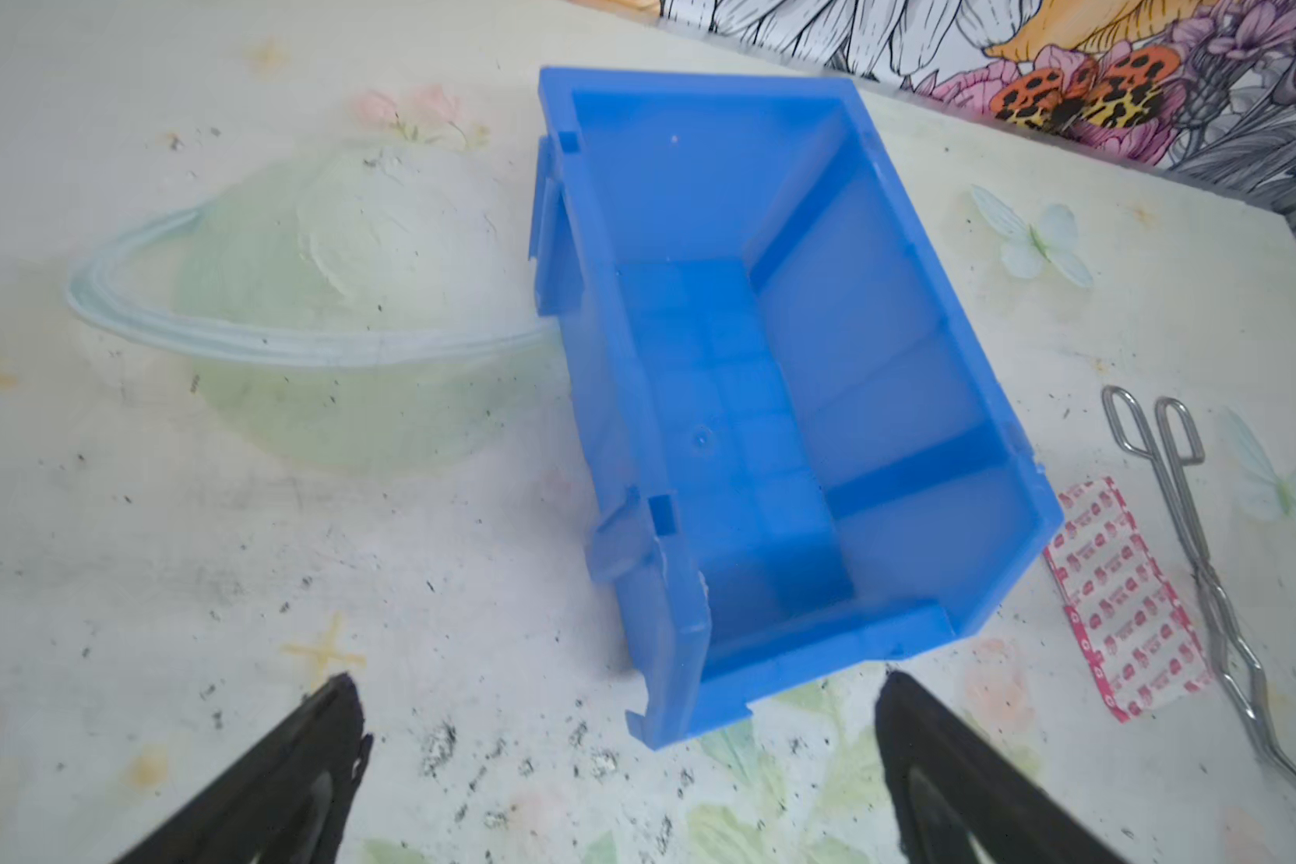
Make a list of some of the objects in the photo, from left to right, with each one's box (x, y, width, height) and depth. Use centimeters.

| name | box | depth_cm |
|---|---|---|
| blue plastic bin | [530, 69, 530, 679] | 29.8 |
| red pill blister pack | [1045, 478, 166, 244] | 30.8 |

